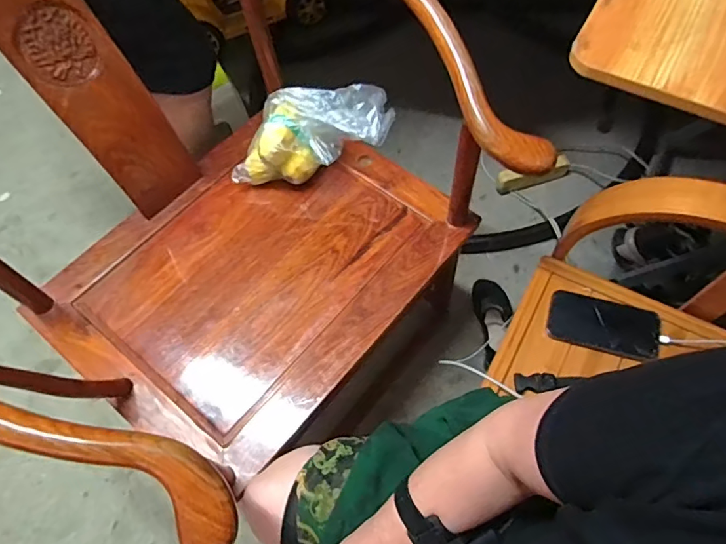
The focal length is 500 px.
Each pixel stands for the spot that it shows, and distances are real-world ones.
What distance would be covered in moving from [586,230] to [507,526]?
0.452 meters

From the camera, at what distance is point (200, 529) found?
1.361ft

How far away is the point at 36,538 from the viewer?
3.177ft

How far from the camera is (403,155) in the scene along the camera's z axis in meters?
1.368

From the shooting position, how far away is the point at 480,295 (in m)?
1.144

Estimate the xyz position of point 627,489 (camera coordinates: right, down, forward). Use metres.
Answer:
(0.124, 0.102, 0.221)

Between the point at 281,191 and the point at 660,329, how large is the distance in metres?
0.640

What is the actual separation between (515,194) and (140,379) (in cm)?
97.7

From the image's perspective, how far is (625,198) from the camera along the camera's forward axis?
68.0 cm

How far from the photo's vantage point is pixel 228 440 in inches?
25.89

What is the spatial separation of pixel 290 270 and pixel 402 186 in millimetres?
239

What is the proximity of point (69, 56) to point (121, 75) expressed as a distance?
6.2 cm

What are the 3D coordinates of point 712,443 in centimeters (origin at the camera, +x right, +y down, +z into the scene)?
(14.3, 7.0, 19.2)

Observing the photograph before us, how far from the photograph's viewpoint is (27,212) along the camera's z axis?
132.8 centimetres

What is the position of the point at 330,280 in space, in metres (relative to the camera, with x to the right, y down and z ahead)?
(-0.049, 0.014, 0.761)

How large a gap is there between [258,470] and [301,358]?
15.7 cm

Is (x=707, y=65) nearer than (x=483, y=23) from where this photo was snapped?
Yes

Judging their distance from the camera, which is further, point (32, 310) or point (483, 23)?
point (483, 23)

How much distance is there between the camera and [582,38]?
0.592m

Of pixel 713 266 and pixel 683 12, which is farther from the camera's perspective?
pixel 713 266

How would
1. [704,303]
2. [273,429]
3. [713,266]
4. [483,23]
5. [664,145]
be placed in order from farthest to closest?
1. [483,23]
2. [664,145]
3. [713,266]
4. [704,303]
5. [273,429]

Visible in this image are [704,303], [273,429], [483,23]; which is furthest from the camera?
[483,23]

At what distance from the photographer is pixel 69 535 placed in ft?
3.170
